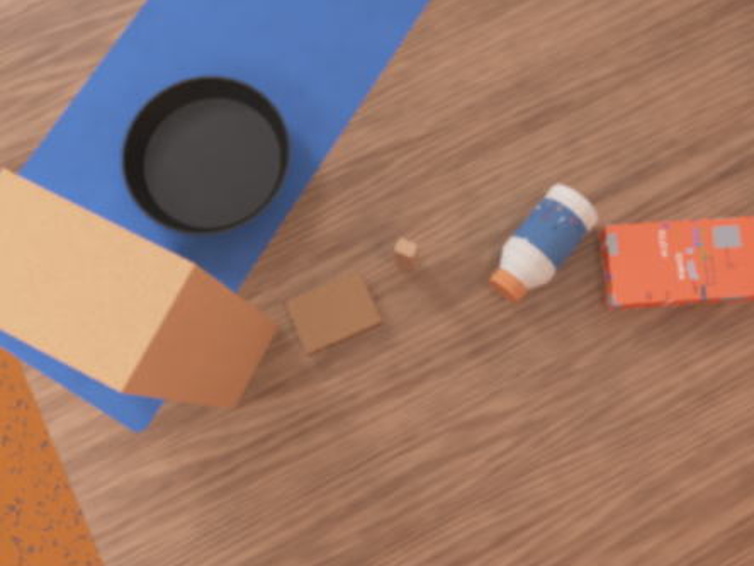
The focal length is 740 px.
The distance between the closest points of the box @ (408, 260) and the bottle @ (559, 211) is 6.3 centimetres.
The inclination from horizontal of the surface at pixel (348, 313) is 0°.
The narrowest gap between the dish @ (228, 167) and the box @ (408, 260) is 11.5 centimetres.
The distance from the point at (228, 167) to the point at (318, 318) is 16.1 centimetres.
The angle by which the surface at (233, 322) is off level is 90°.
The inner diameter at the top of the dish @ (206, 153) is 14.2 centimetres.
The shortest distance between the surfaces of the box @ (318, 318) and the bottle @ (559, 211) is 9.7 centimetres.
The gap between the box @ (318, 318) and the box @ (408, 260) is 3.1 centimetres.
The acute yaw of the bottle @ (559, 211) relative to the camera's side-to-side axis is 50°.
